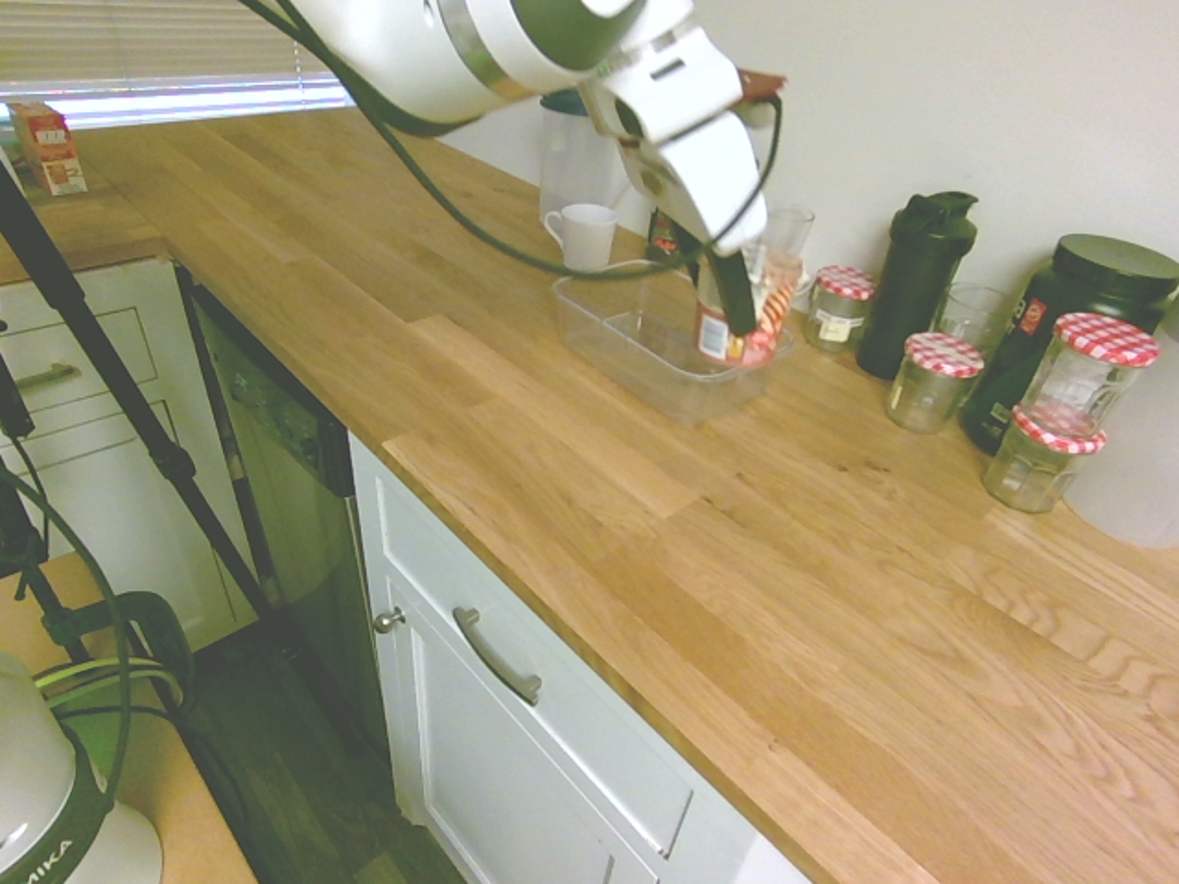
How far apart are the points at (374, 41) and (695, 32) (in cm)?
19.2
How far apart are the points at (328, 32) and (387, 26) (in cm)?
3.1
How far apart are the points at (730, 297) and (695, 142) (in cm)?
13.8
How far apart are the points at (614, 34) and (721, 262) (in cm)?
18.5
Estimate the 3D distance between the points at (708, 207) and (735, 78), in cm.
7.1
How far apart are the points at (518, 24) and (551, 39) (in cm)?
1.7
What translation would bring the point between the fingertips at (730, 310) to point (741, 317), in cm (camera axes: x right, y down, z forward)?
0.1, 1.3, -3.9
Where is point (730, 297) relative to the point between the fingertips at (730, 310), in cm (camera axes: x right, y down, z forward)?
-1.1, 0.1, -5.6
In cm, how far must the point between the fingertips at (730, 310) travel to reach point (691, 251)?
5.7
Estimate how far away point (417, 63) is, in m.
0.396
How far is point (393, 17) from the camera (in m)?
0.389
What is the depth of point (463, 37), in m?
0.372
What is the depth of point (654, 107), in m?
0.420
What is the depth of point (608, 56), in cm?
38.1
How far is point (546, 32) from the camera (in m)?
0.353
